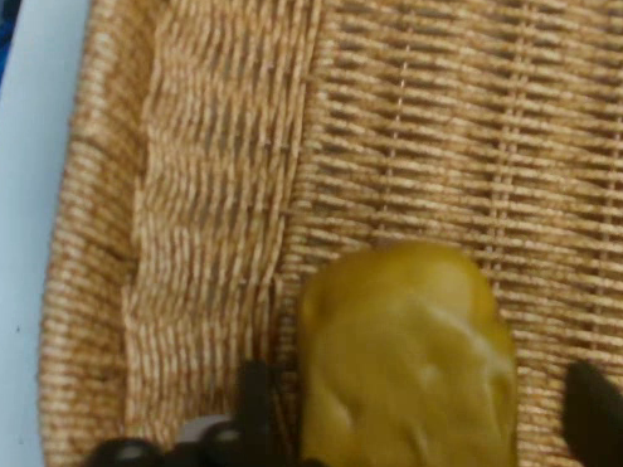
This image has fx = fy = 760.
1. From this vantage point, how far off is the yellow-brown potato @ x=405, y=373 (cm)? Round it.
18 cm
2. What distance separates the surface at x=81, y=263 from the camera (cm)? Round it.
20 cm
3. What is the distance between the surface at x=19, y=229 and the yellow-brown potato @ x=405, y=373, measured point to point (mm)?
137 mm
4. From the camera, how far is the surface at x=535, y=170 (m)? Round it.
0.23 m
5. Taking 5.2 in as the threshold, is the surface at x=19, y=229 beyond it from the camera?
Yes
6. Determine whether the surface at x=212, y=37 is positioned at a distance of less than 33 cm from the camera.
Yes
